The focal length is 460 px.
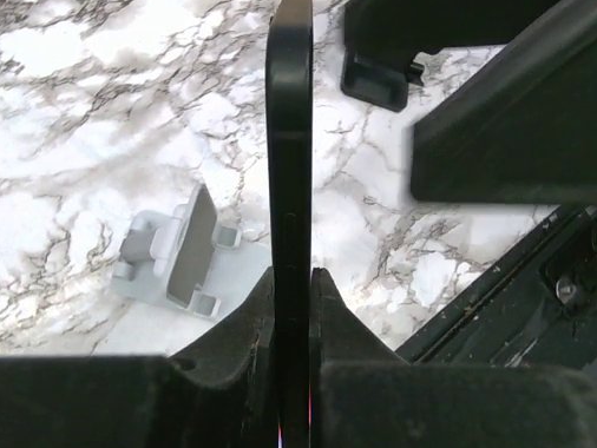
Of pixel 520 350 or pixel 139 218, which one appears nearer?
pixel 139 218

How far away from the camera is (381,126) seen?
1.457 ft

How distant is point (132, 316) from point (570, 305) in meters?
0.428

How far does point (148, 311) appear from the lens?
1.132ft

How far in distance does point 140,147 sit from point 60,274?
11.0cm

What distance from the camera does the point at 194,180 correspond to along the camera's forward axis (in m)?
0.374

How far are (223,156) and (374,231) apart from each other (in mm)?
150

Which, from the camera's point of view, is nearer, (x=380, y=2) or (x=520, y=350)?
(x=380, y=2)

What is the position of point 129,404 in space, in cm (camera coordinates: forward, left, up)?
(3.3, 1.2, -1.3)

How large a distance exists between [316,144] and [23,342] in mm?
271

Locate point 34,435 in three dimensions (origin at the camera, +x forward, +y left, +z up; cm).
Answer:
(3.1, 1.8, -1.4)

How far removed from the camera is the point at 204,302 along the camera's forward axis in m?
0.319

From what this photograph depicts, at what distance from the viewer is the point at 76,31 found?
1.205 feet

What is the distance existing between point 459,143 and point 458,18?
0.098m

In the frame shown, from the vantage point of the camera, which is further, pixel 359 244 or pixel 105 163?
pixel 359 244

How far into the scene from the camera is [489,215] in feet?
1.531

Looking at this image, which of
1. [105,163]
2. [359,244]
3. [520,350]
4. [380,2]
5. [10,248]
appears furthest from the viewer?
[520,350]

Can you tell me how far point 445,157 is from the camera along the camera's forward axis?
0.066m

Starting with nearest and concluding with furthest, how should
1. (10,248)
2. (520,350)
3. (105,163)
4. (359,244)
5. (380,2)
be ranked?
(380,2), (10,248), (105,163), (359,244), (520,350)

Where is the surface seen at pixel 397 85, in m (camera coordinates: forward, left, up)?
(0.447, -0.097, 0.136)

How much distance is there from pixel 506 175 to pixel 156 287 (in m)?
0.307

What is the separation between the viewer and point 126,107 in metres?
0.369

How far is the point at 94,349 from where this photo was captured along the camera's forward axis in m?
0.329
